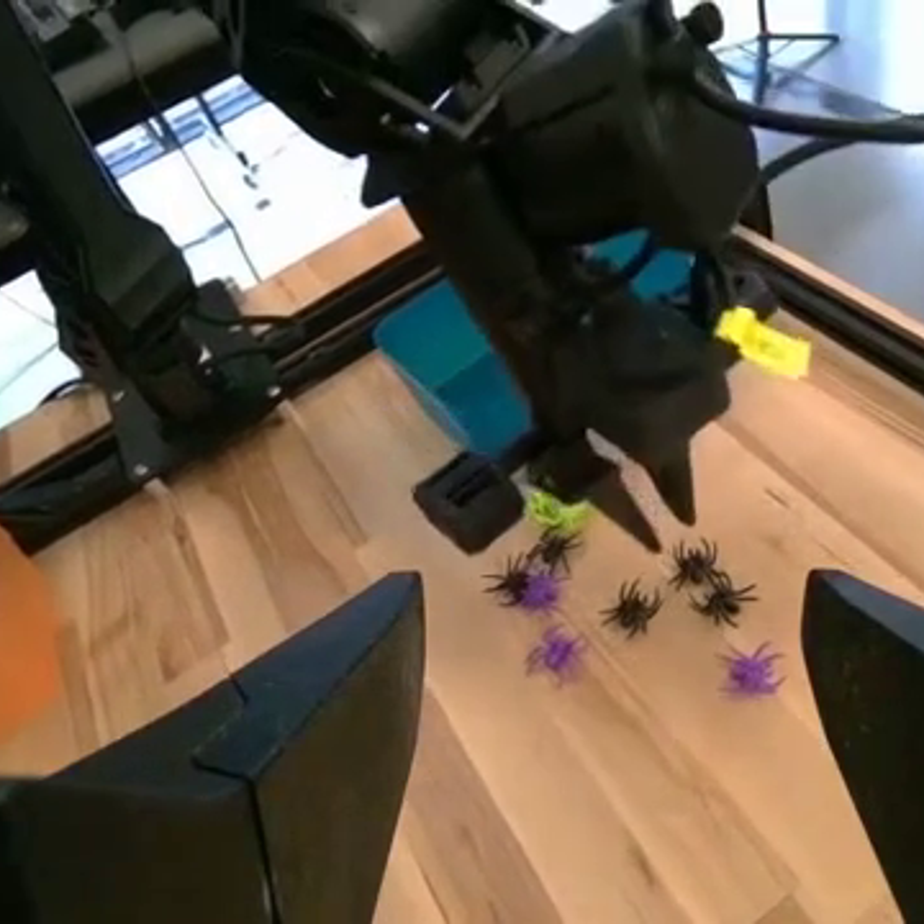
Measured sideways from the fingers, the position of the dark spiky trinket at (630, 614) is 0.03 m to the right.
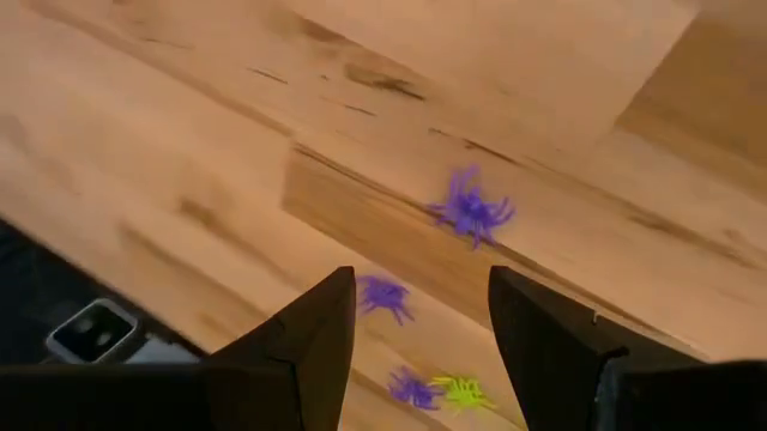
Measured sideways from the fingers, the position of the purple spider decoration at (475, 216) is 0.02 m to the right.
